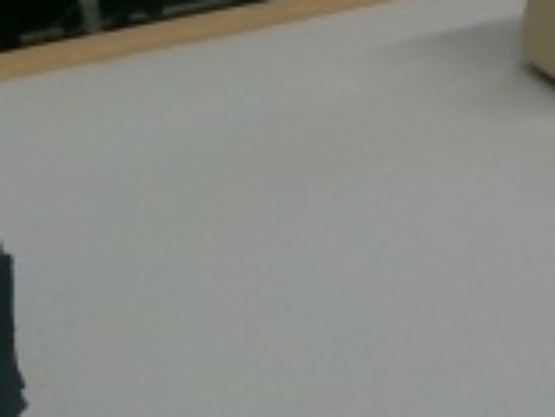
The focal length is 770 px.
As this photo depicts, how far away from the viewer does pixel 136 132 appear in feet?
1.158

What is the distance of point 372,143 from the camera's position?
331 mm

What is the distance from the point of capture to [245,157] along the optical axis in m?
0.329

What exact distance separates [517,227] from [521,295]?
0.125ft

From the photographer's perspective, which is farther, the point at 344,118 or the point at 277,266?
the point at 344,118

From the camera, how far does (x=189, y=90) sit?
0.388m

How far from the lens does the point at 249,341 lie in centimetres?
23.4

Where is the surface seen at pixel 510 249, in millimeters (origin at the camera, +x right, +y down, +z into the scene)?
(81, 14, 263)

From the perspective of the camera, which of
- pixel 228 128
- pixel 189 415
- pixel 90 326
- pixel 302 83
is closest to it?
pixel 189 415

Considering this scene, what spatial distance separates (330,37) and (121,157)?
160 mm

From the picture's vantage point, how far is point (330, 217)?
0.942 feet

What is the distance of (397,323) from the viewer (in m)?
0.235

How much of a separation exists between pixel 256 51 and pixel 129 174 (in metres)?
0.135

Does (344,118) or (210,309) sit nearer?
(210,309)

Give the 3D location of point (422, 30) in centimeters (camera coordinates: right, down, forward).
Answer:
(8.3, -10.1, 43.7)

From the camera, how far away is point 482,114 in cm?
34.8

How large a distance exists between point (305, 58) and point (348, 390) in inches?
9.44

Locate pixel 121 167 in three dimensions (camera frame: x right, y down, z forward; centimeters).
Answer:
(-6.5, -1.7, 32.7)

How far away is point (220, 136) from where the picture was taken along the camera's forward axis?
346 mm

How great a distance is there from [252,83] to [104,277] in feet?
0.520

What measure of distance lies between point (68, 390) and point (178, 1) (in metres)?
1.681

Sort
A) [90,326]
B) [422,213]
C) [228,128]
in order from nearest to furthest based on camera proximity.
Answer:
[90,326], [422,213], [228,128]

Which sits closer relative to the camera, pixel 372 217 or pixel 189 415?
pixel 189 415
